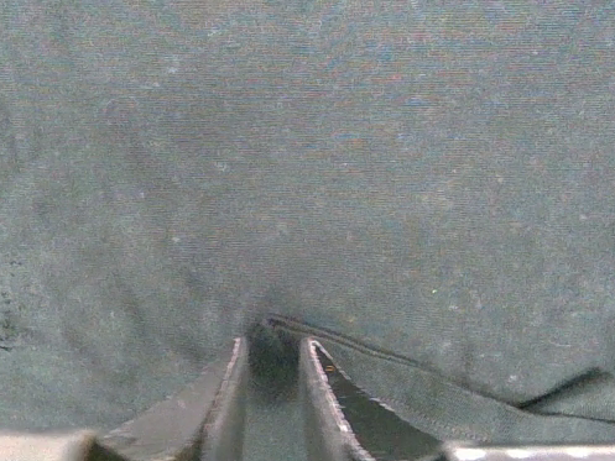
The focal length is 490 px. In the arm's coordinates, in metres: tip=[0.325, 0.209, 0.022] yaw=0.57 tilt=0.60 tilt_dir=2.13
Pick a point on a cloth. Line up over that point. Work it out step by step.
Cloth: pixel (120, 178)
Where the gripper would land: (272, 343)
Gap right in the image ≈ -0.043 m
Gap up in the image ≈ 0.052 m
Image right, in the arm's axes = (cos(yaw), sin(yaw)) = (cos(0.57), sin(0.57)) = (0.842, 0.540)
Image up, in the arm's axes = (-sin(yaw), cos(yaw)) = (-0.540, 0.842)
Move = gap right × image right + gap up × image up = -0.043 × (0.842, 0.540) + 0.052 × (-0.540, 0.842) = (-0.064, 0.021) m
New position = tip + move = (0.325, 0.209) + (-0.064, 0.021) = (0.261, 0.230) m
Length of the move = √((-0.064)² + 0.021²) = 0.067 m
Lined up to begin with (within 0.02 m)? 0.067 ≥ 0.02, so no
